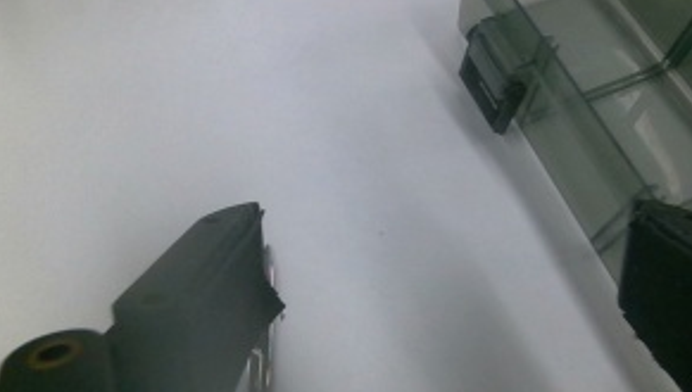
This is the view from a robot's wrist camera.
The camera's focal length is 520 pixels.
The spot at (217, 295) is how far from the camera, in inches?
3.1 inches
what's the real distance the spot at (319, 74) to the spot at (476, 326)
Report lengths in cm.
10.3 centimetres
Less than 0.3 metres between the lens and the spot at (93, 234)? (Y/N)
Y
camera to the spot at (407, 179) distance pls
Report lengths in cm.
16.8 centimetres
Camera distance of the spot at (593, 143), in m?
0.127 metres
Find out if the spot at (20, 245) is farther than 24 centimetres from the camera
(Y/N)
N
